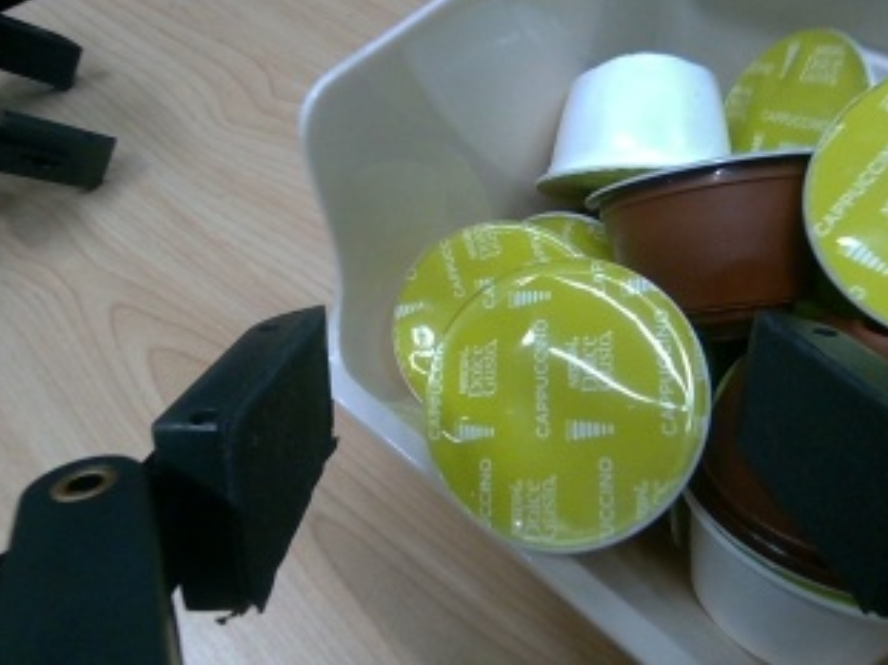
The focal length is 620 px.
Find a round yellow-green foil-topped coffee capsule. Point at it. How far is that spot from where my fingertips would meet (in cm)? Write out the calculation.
Where the fingertips would meet: pixel (522, 358), depth ≈ 11.2 cm
Round yellow-green foil-topped coffee capsule: pixel (569, 381), depth ≈ 11.2 cm
Ahead = object depth − fingertip depth = 11.2 − 11.2 = 0.0 cm
Right of the fingertips ≈ 0.9 cm
Down from the fingertips ≈ 0.4 cm
Straight-line distance = √(ahead² + right² + down²) = √(0.0² + 0.9² + 0.4²) = 1.0 cm
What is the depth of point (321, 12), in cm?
33.4
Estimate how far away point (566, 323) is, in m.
0.11
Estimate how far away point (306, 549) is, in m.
0.17
